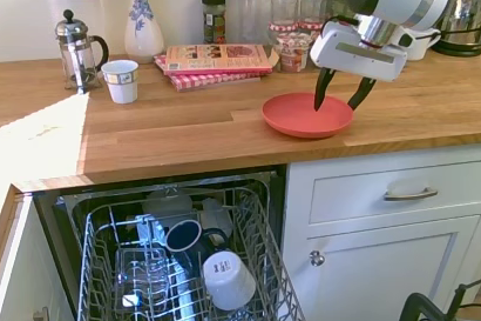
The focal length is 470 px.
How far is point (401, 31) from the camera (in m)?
0.872
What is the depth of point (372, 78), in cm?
95.8
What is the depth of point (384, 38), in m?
0.865
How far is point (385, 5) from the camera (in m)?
0.736
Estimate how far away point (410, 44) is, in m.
0.899
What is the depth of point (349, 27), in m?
0.877
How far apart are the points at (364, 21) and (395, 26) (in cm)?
5.8
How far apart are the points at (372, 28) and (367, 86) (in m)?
0.138
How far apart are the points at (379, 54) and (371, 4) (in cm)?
19.9
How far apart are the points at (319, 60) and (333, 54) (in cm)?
2.9
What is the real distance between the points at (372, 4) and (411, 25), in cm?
8.9
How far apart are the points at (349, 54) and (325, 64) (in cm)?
4.8
